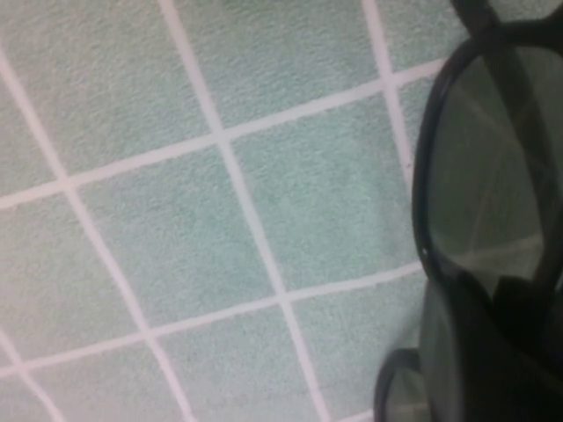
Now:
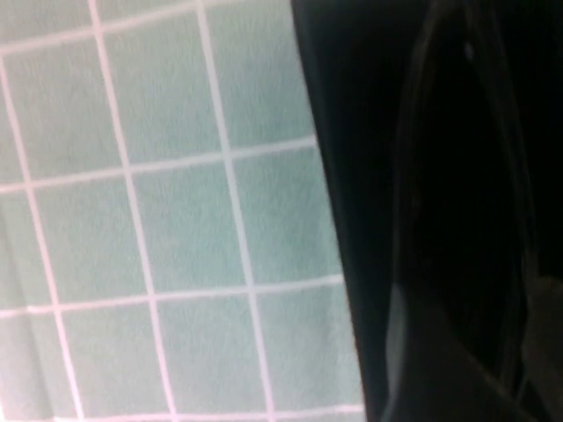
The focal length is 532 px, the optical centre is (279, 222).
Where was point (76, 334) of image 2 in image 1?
out of view
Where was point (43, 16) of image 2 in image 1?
out of view
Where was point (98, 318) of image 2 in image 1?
out of view
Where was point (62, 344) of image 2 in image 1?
out of view
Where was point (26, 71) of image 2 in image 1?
out of view
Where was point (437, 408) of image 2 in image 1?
on the gripper
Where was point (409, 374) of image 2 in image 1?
on the gripper
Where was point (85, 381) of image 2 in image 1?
out of view
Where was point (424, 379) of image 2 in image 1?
on the gripper
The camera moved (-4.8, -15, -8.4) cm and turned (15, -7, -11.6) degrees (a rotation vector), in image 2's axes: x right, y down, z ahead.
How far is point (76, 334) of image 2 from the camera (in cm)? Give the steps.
Same point in image 1: out of view, so can't triangulate
Depth ≈ 21.7 cm
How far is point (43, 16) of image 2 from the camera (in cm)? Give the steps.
Same point in image 1: out of view, so can't triangulate
Depth ≈ 19.5 cm
